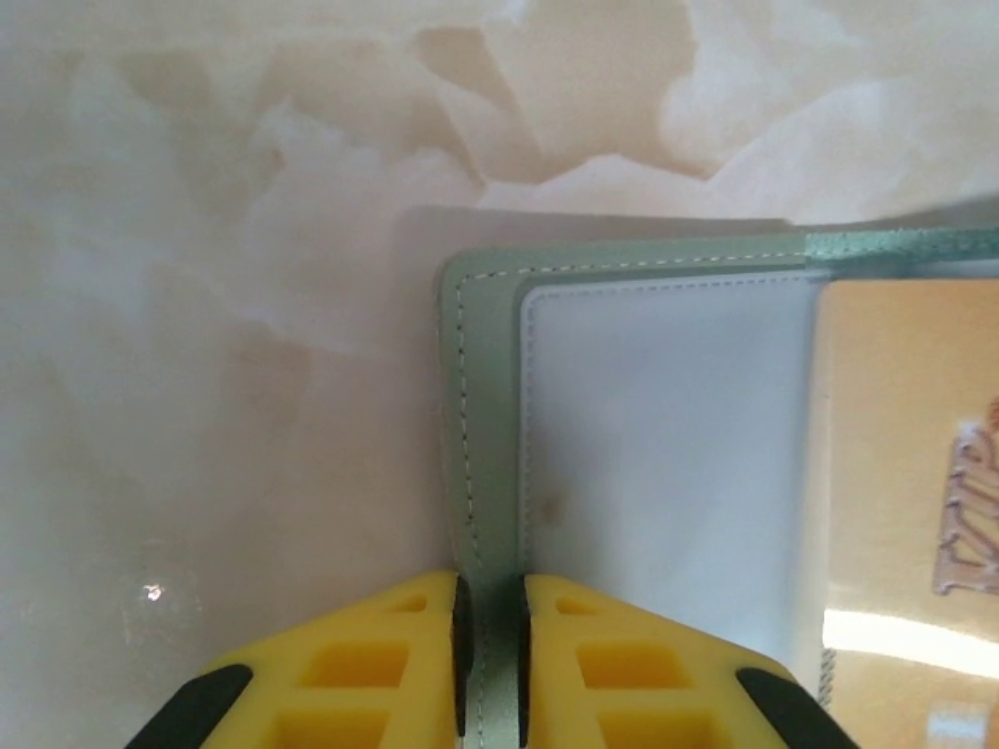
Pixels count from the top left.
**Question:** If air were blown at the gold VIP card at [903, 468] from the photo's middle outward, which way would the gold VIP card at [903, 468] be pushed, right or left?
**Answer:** Right

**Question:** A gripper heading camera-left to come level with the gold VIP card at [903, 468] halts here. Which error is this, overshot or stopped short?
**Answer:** Overshot

